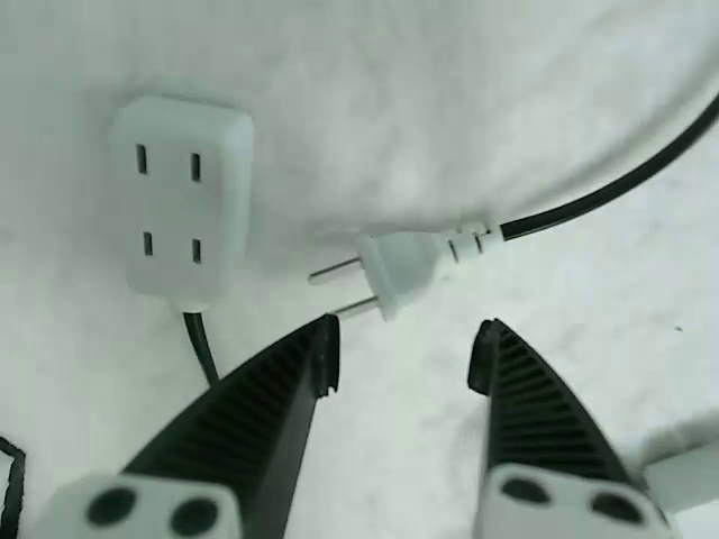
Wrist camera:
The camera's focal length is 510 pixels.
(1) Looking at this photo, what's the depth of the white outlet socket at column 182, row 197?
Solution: About 5.1in from the camera.
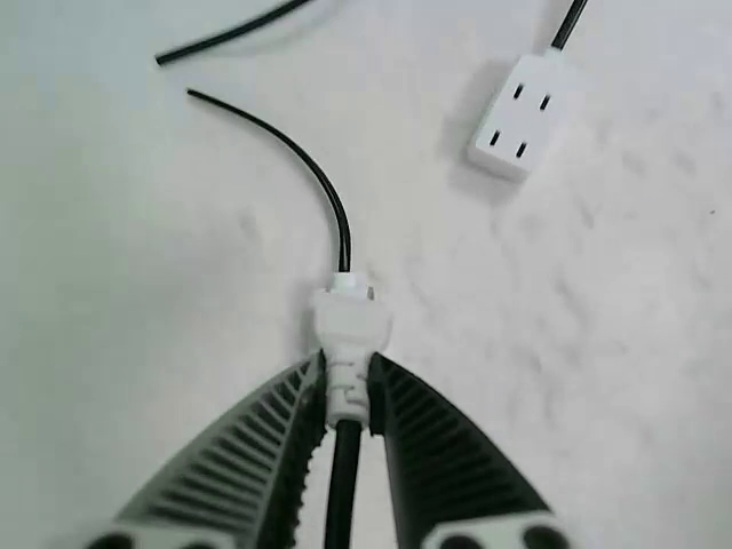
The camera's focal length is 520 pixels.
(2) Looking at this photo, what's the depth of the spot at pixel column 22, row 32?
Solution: About 10.9in from the camera.
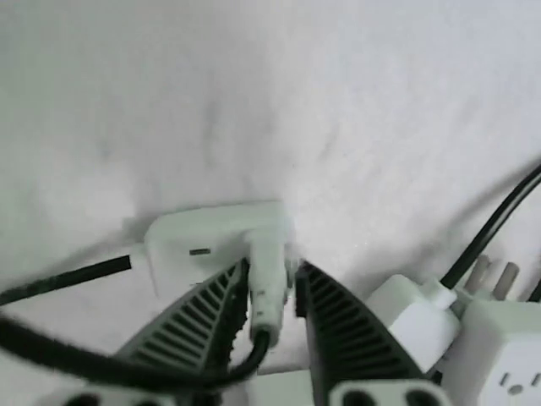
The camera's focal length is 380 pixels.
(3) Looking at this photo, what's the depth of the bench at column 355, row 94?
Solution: About 5.1in from the camera.
